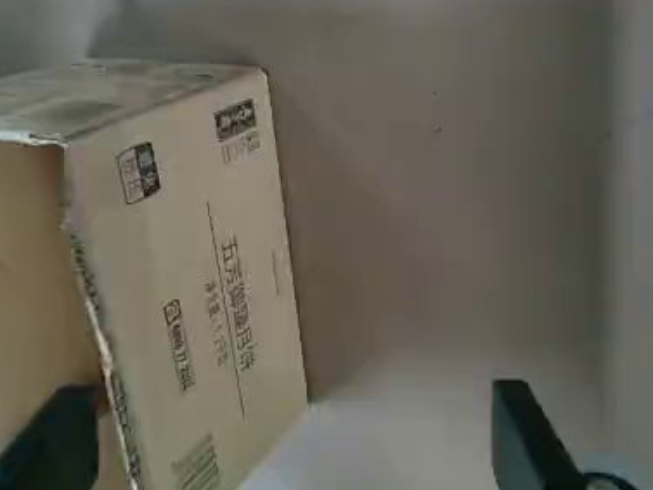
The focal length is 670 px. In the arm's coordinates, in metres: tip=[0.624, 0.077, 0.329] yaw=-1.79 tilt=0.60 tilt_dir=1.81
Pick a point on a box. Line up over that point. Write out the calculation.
Box: at (151, 269)
Spot straight below the gripper: (597, 76)
Error right in the image ≈ -0.243 m
Error up in the image ≈ -0.132 m
Image right, in the arm's axes = (cos(yaw), sin(yaw)) = (cos(-1.79), sin(-1.79)) = (-0.217, -0.976)
Image up, in the arm's axes = (-sin(yaw), cos(yaw)) = (0.976, -0.217)
Move = error right × image right + error up × image up = -0.243 × (-0.217, -0.976) + (-0.132) × (0.976, -0.217) = (-0.076, 0.266) m
Target = tip + move = (0.624, 0.077) + (-0.076, 0.266) = (0.548, 0.343) m
Length of the move = √((-0.076)² + 0.266²) = 0.277 m
Lined up before moving (within 0.02 m)? 0.277 ≥ 0.02, so no
